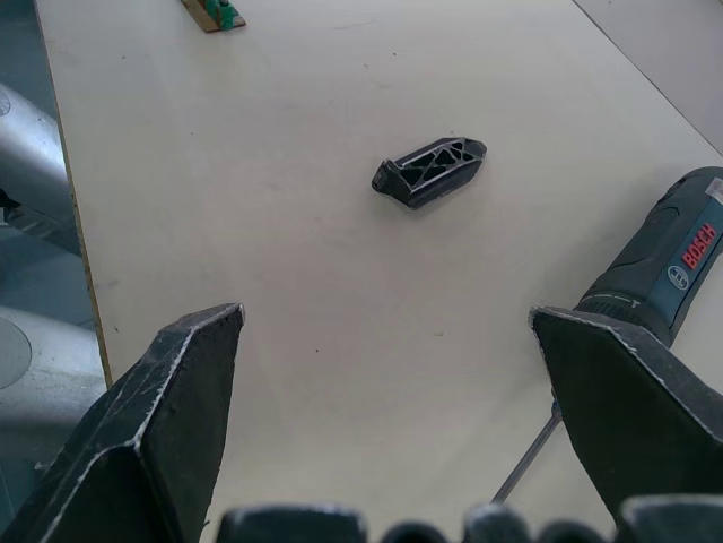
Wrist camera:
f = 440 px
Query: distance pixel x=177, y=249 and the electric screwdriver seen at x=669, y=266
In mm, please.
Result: The segment joining pixel x=177, y=249 and the electric screwdriver seen at x=669, y=266 has a length of 219 mm.
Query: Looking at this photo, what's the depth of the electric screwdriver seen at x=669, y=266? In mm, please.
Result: From where the picture was taken, the electric screwdriver seen at x=669, y=266 is about 206 mm away.
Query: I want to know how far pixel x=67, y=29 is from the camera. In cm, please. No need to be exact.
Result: The z-distance from the camera to pixel x=67, y=29 is 23 cm.
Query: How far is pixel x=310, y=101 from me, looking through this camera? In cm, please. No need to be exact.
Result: Pixel x=310, y=101 has a depth from the camera of 24 cm.
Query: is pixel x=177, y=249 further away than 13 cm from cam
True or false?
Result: True
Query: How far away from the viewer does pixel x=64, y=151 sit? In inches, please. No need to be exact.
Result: Pixel x=64, y=151 appears at a camera distance of 8 in.
